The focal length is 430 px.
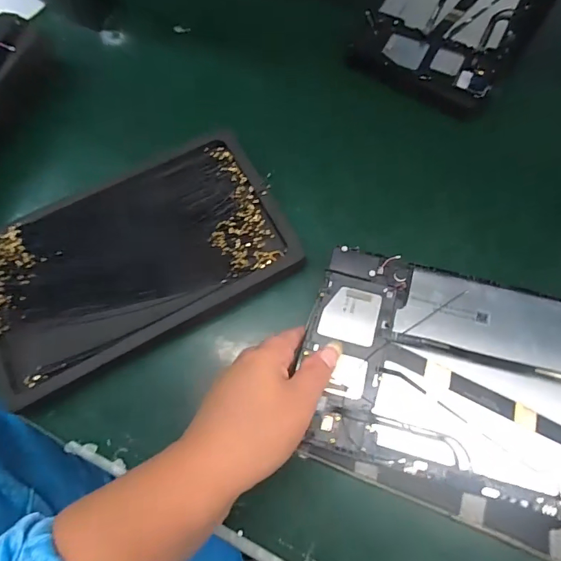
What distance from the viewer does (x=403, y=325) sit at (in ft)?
1.026

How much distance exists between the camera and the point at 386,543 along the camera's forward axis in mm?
293

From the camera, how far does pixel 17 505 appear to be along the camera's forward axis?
38.2 cm

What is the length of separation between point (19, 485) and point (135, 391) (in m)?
0.152

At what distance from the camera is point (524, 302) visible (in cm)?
30.9

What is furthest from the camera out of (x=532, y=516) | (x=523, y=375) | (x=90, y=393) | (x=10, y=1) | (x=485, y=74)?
(x=10, y=1)

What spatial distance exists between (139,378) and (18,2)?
1.557 feet

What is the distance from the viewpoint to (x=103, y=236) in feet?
1.268

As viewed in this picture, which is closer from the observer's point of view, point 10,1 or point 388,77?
point 388,77

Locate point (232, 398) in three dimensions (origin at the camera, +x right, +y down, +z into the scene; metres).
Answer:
(-0.026, 0.067, 0.248)

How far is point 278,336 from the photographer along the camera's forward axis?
29.8 cm

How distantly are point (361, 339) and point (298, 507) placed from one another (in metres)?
0.125

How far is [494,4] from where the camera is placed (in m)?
0.433

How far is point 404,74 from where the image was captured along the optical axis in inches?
16.39

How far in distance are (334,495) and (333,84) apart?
0.380 meters

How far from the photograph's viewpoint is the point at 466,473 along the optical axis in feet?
0.905

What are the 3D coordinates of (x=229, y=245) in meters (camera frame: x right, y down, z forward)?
(-0.041, -0.030, 0.364)

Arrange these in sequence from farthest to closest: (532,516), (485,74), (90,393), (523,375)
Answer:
(485,74) > (90,393) > (523,375) > (532,516)

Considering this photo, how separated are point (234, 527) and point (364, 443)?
10.8 cm

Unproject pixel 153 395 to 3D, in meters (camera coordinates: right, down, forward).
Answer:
(-0.096, 0.087, 0.340)

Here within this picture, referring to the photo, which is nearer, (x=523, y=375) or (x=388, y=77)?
(x=523, y=375)

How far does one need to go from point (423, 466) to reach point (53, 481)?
1.119 feet
